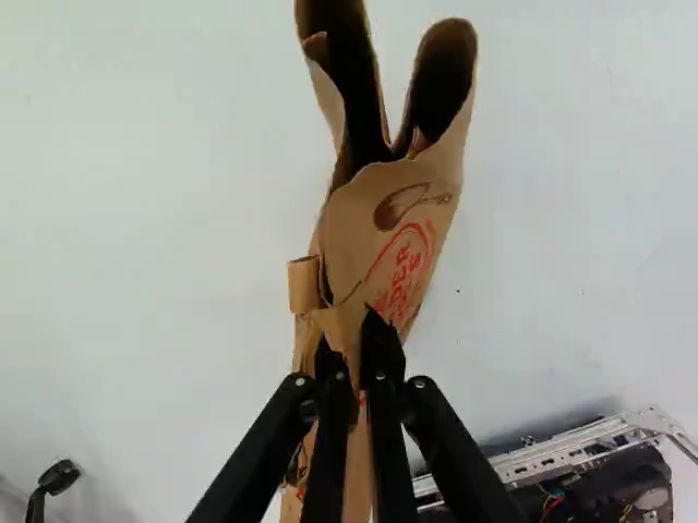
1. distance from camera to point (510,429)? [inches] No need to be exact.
It's 21 inches away.
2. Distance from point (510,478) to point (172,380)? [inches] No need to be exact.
Estimated: 28 inches.
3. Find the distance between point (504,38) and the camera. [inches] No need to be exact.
Approximately 14 inches.
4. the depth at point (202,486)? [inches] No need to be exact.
It's roughly 26 inches from the lens.
